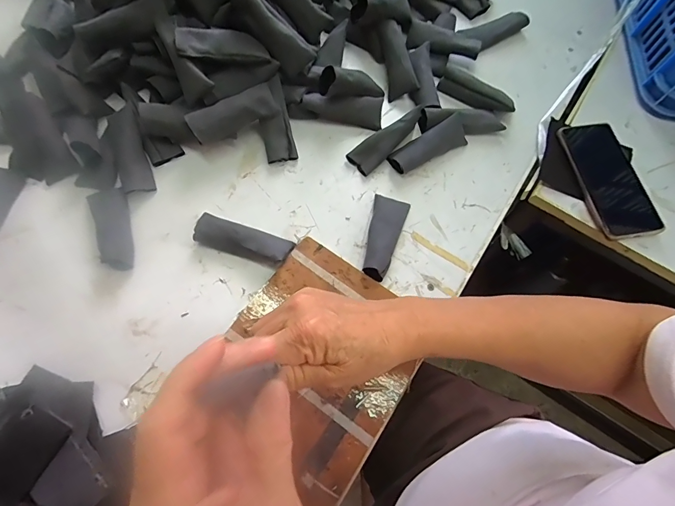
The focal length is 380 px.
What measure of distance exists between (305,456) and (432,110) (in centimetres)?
42.0

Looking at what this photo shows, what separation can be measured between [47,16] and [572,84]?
28.39 inches

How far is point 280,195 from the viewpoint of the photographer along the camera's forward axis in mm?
459

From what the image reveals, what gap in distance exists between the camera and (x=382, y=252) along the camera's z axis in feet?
1.343

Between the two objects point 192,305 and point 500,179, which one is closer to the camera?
point 192,305

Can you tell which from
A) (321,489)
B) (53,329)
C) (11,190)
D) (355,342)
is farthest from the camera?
(11,190)

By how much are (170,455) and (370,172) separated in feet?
1.268

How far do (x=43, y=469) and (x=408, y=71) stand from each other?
579mm

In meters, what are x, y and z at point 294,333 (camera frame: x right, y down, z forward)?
(-0.025, 0.048, 0.222)

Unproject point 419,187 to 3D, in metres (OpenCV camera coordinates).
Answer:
(0.103, -0.082, 0.474)

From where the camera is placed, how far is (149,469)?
5.66 inches

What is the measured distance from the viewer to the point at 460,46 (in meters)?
0.533

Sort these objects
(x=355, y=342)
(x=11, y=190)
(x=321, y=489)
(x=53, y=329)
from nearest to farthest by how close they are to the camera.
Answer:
(x=355, y=342)
(x=321, y=489)
(x=53, y=329)
(x=11, y=190)

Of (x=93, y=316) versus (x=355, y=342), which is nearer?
(x=355, y=342)

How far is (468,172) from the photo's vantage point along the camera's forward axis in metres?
0.485

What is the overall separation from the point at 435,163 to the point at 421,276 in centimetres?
15.4

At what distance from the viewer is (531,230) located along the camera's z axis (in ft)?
2.604

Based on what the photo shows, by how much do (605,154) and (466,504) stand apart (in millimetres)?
613

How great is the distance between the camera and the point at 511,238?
57.1cm

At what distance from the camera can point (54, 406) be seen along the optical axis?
0.346 metres

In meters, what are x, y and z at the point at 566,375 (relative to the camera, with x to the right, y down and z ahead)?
(0.176, 0.094, 0.289)

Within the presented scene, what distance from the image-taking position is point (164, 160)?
1.520 feet

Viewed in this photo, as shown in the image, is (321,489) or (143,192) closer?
(321,489)
